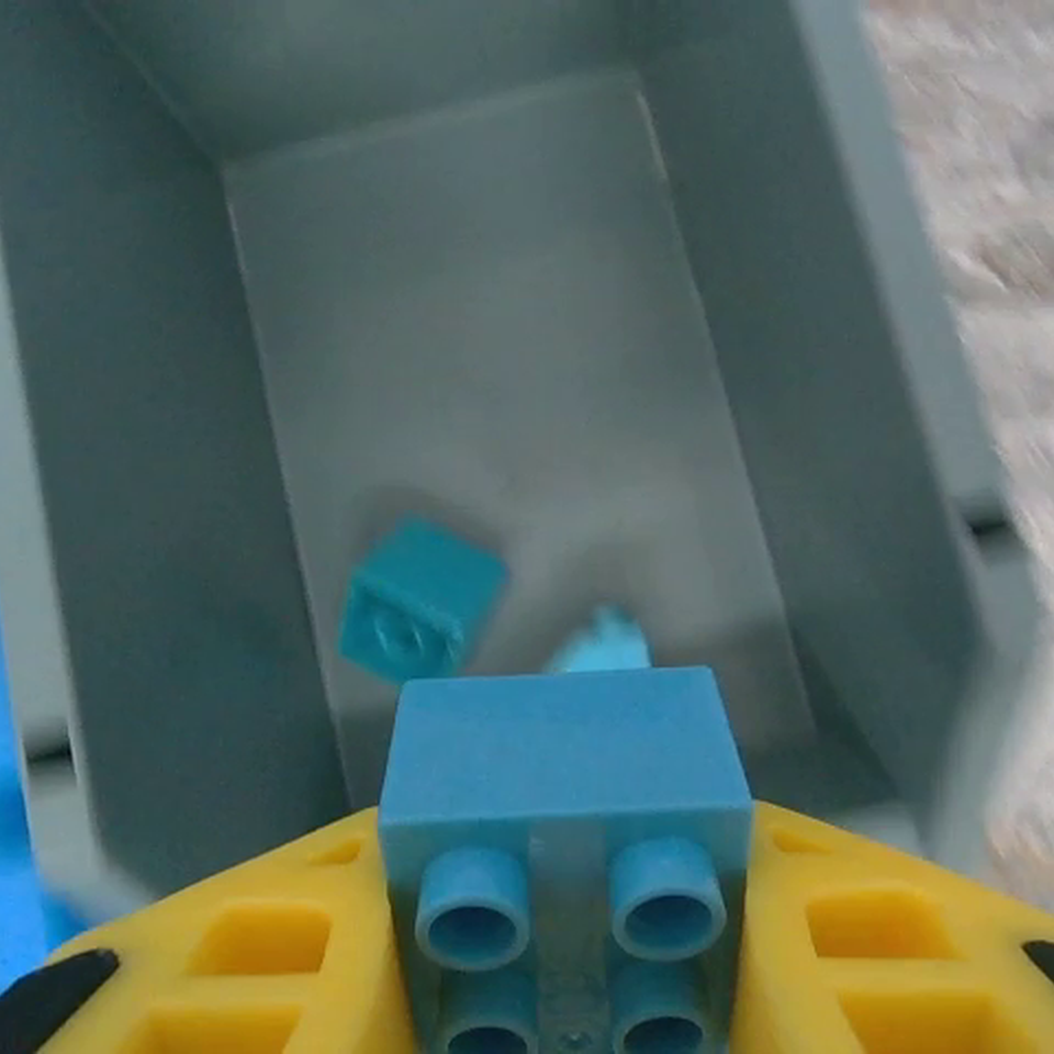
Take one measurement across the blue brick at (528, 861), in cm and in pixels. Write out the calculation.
Real size ≈ 2.9 cm
Edge pixels: (385, 863), (745, 860)
Apparent size = √((745 - 385)² + (863 - 860)²) = 360 px
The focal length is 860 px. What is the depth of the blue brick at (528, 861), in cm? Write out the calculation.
Distance from the camera = focal length · real size / apparent size = 860 · 2.9 / 360 = 6.9 cm
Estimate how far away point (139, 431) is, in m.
0.17
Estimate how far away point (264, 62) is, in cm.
21.8
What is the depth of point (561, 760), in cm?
7.1
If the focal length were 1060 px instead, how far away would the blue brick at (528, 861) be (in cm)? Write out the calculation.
Distance from the camera = focal length · real size / apparent size = 1060 · 2.9 / 360 = 8.5 cm
